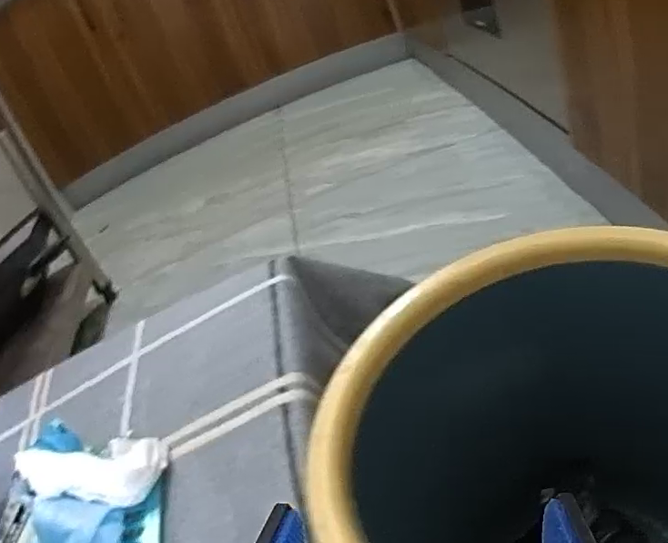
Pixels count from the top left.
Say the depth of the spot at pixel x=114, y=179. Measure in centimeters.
It's about 173.3cm away.

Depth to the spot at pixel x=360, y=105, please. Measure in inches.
I'd estimate 56.5in.

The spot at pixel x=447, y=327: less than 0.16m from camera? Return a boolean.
False

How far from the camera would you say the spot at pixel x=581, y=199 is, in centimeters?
Maybe 77.3cm.

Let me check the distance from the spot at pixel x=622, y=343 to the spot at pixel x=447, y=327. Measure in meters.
0.112m

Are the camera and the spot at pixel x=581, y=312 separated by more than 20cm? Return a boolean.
True

